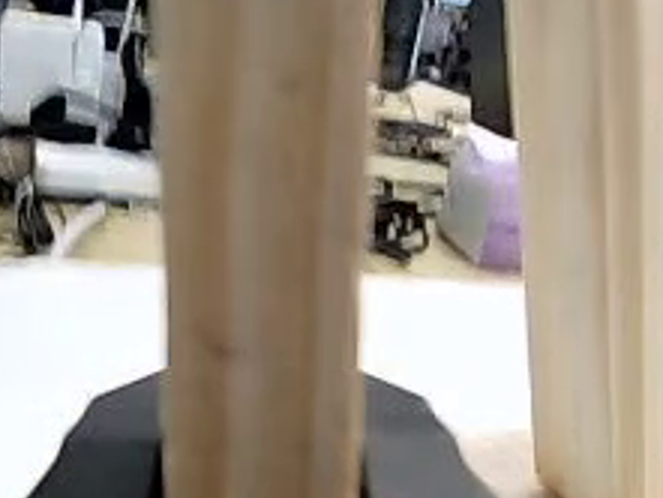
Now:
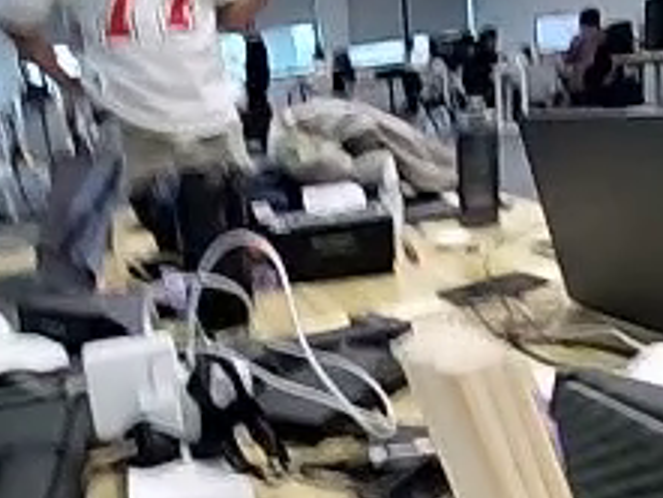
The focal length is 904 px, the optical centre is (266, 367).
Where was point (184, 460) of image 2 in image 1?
[98, 145]
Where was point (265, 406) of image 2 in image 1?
hidden
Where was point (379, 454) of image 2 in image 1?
hidden
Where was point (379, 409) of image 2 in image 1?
hidden
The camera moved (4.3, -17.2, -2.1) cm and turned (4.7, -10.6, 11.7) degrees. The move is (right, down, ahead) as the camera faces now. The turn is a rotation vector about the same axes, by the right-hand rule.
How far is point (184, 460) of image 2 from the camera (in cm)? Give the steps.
Match in image 1: (98, 145)
Lens distortion: small
Without the rotation = (98, 145) rotated by (-4.7, 10.6, -11.7) degrees = (235, 246)
Disparity in y = 246 - 460 = -214 px
Pixels from centre = 246 - 367 = -121 px
Depth = (focal length * move down - pixels from centre * move ahead) / disparity = (904 * (-17.2) - (-121) * (-2.1)) / (-214) = (-15548.8 - 254.1) / (-214) = -15802.9 / (-214) = 73.8 cm
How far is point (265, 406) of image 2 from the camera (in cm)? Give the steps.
Match in image 1: hidden, so can't triangulate
Estimated depth ~ 81.8 cm
